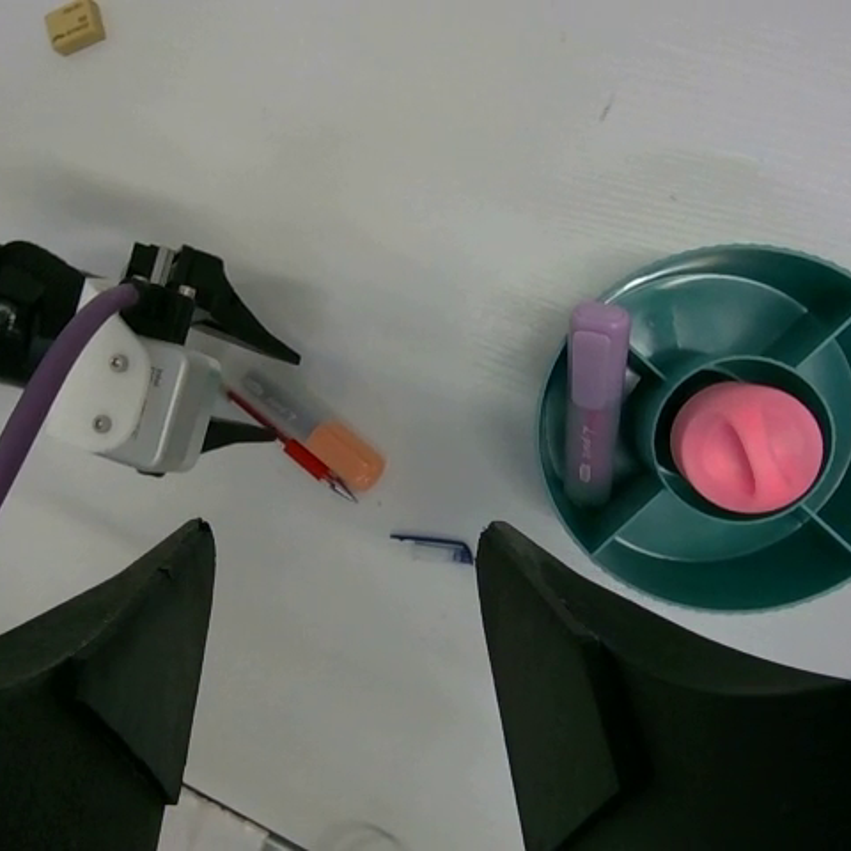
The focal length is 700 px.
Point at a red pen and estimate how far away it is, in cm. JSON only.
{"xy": [293, 447], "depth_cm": 42.2}
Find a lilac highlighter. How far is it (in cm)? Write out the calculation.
Position in the image: (600, 327)
Edges: (568, 402), (621, 406)
Apparent size = √((621 − 568)² + (406 − 402)²) = 53 px
Real size ≈ 2.2 cm
Depth = focal length × real size / apparent size = 700 × 2.2 / 53 = 29.1 cm
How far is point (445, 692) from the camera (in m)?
0.419
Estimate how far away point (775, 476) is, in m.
0.216
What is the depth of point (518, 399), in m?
0.390
